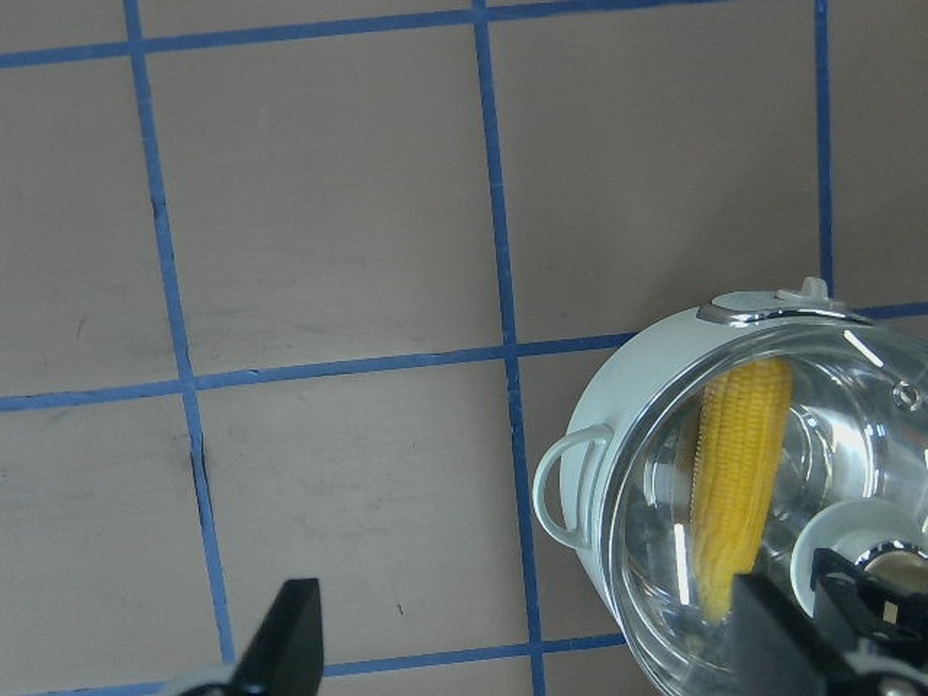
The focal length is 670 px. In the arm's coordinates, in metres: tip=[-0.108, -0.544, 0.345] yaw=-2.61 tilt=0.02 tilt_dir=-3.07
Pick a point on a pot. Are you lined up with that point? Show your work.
Pot: at (638, 434)
Spot straight below the gripper: (474, 374)
Error right in the picture ≈ 0.086 m
Error up in the picture ≈ -0.015 m
Picture right, in the arm's axes = (cos(yaw), sin(yaw)) = (cos(-2.61), sin(-2.61)) = (-0.862, -0.507)
Picture up, in the arm's axes = (-sin(yaw), cos(yaw)) = (0.507, -0.862)
Move = error right × picture right + error up × picture up = 0.086 × (-0.862, -0.507) + (-0.015) × (0.507, -0.862) = (-0.082, -0.031) m
Goal = tip + move = (-0.108, -0.544) + (-0.082, -0.031) = (-0.190, -0.575) m
Length of the move = √((-0.082)² + (-0.031)²) = 0.088 m
Lined up (within 0.02 m)? 0.088 ≥ 0.02, so no
